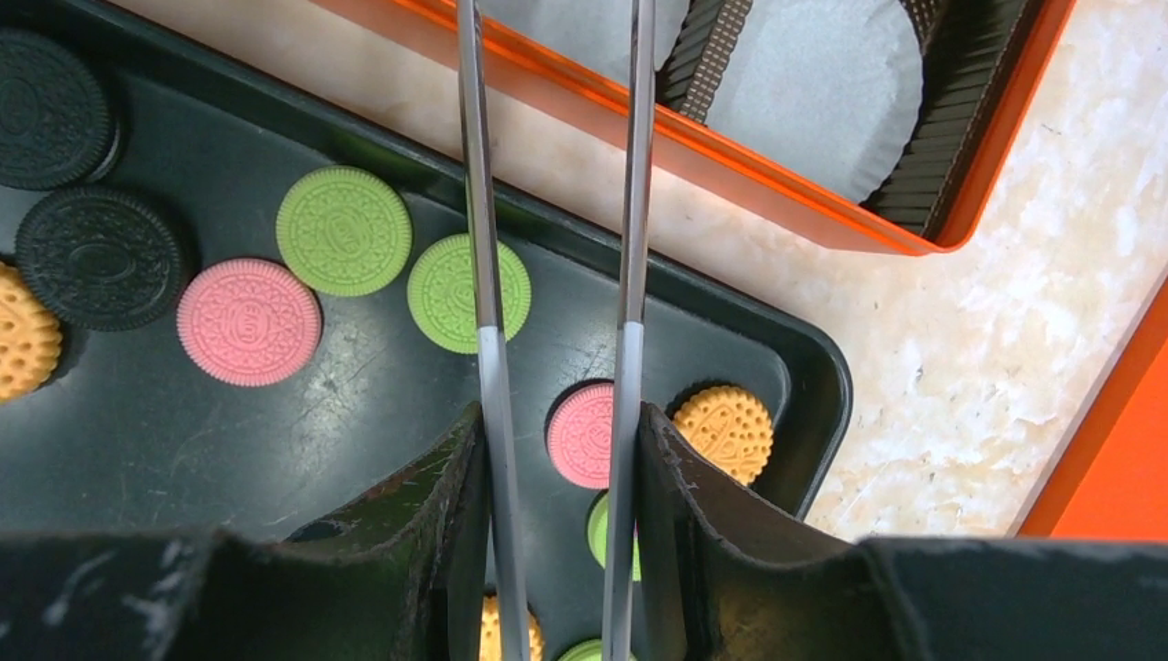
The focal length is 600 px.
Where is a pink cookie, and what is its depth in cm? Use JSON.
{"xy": [249, 310], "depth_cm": 20.3}
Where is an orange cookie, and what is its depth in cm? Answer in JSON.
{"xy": [723, 419], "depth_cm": 25.0}
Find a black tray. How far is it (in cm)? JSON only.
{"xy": [143, 446], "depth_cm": 20.9}
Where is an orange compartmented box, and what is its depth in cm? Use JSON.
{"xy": [986, 40], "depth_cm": 22.0}
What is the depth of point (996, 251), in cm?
28.2
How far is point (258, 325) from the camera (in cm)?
20.5
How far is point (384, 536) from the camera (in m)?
0.071
